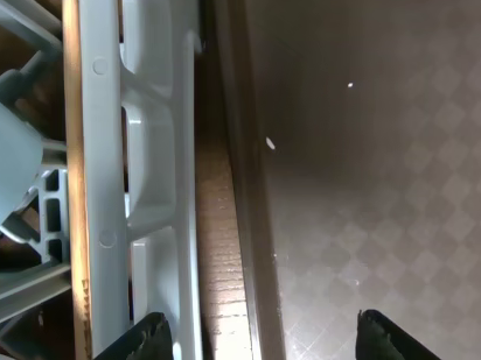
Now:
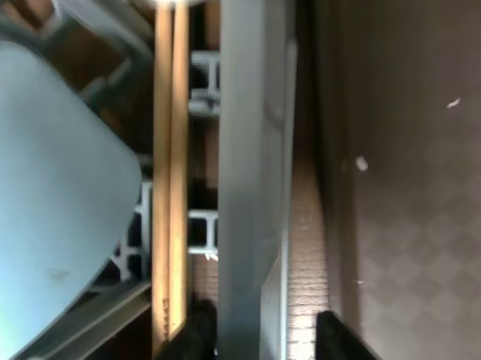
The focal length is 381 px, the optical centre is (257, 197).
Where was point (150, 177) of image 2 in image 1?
[64, 163]
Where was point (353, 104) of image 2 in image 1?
[259, 89]
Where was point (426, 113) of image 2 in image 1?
[326, 95]
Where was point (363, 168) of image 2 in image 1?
[272, 148]
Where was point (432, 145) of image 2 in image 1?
[333, 124]
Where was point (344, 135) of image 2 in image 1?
[253, 118]
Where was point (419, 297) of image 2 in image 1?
[330, 266]
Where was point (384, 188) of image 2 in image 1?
[292, 165]
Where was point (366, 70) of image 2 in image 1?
[269, 57]
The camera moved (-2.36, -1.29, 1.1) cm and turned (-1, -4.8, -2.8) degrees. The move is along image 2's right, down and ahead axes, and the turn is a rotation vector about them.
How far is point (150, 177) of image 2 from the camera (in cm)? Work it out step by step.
Same point in image 1: (64, 163)
Lens distortion: small
Corrected for the turn = (64, 163) rotated by (1, 4.8, 2.8) degrees = (104, 149)
Shift in x = 104 - 150 = -46 px
Pixels from centre = 104 - 257 = -153 px
Depth = (focal length * move right - pixels from centre * move ahead) / shift = (381 * (-2.36) - (-153) * 1.1) / (-46) = (-899.16 - (-168.3)) / (-46) = -730.86 / (-46) = 15.9 cm
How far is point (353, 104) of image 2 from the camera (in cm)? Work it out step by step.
Same point in image 1: (259, 89)
Lens distortion: small
Corrected for the turn = (259, 89) rotated by (1, 4.8, 2.8) degrees = (297, 82)
Shift in x = 297 - 353 = -56 px
Pixels from centre = 297 - 257 = 40 px
Depth = (focal length * move right - pixels from centre * move ahead) / shift = (381 * (-2.36) - 40 * 1.1) / (-56) = (-899.16 - 44) / (-56) = -943.16 / (-56) = 16.8 cm
